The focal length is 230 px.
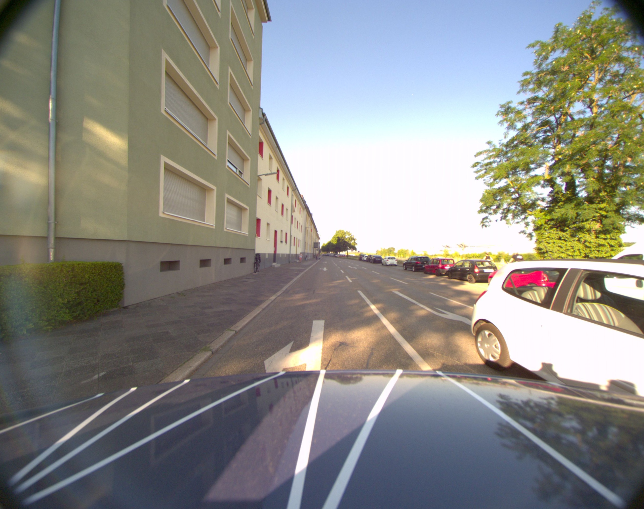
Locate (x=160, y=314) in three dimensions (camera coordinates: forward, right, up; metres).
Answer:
(5.62, -4.05, -1.42)

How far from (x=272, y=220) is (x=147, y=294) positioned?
48.8ft

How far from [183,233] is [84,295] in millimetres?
3511

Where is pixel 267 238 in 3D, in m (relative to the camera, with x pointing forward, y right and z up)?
(19.82, -4.92, 1.64)

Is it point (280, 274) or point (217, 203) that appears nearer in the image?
point (217, 203)

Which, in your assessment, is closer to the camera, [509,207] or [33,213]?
[33,213]

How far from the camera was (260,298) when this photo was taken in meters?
8.20

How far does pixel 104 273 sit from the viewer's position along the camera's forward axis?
4692mm

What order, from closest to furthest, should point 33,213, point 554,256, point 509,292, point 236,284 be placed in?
1. point 509,292
2. point 33,213
3. point 236,284
4. point 554,256

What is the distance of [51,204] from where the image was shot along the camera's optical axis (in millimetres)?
4597

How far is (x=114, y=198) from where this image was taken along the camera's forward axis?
16.9 feet

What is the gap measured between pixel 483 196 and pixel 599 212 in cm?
571

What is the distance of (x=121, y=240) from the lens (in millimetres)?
5243

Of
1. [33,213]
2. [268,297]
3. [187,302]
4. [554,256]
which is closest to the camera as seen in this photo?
[33,213]

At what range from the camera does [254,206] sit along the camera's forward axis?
14575 mm

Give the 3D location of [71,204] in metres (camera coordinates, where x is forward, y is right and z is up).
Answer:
(4.76, -5.31, 1.10)

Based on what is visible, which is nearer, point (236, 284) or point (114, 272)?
point (114, 272)

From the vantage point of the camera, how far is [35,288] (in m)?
3.56

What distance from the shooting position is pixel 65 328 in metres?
4.04

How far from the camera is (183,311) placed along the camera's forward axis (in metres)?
6.02

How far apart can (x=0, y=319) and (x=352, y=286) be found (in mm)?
10050

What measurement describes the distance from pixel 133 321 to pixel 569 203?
72.3 ft

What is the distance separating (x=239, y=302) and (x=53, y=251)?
167 inches
